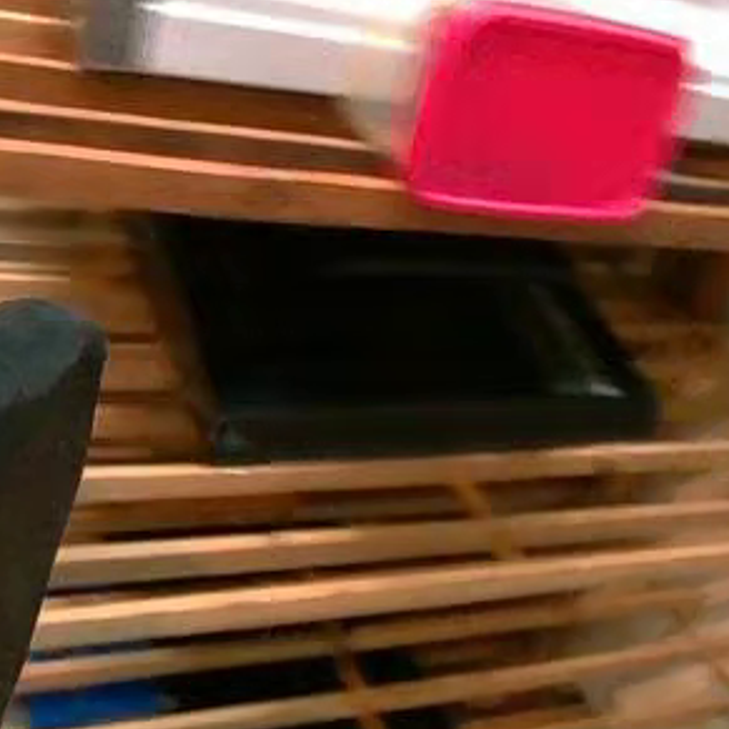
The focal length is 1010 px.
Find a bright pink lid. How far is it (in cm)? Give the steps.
Pixel: (547, 106)
Endpoints: (528, 216), (563, 14)
Span in the image = sqrt((563 - 528)**2 + (216 - 14)**2) = 205 px
Actual span ~ 6.2 cm
Distance from the camera = focal length * actual span / span in the image = 1010 * 6.2 / 205 = 30.5 cm
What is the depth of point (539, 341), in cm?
55.8
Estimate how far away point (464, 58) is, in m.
0.281
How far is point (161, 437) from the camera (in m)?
0.445
